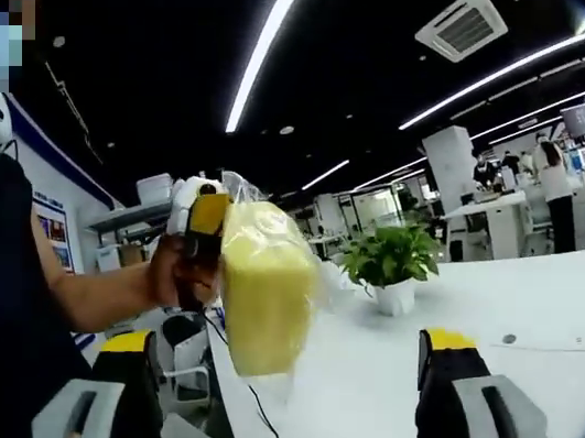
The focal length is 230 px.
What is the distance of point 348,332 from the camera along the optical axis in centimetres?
71.2

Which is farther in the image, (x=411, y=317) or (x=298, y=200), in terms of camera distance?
(x=298, y=200)

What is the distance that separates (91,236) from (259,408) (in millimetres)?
2881

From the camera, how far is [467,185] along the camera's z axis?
412.5 cm

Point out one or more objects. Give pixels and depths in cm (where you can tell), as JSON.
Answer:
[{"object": "black cable", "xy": [277, 436]}, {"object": "white table", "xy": [551, 303]}, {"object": "green potted plant", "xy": [391, 264], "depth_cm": 65.6}]

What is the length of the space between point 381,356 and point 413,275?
283 millimetres

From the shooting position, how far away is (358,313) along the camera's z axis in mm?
856

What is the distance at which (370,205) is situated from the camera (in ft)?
18.06

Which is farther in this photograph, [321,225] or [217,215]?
[321,225]

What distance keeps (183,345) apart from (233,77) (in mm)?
2401

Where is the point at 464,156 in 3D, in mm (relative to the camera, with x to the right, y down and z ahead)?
(3913, -1477, 4097)

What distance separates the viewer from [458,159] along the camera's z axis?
4227 millimetres

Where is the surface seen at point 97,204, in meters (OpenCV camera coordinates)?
(-2.693, -0.252, 2.374)

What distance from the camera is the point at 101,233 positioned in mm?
2248

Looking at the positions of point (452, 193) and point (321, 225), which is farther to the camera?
point (321, 225)

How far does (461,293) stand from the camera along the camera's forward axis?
2.132ft

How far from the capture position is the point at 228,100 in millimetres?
2392

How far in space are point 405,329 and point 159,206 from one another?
228.2cm
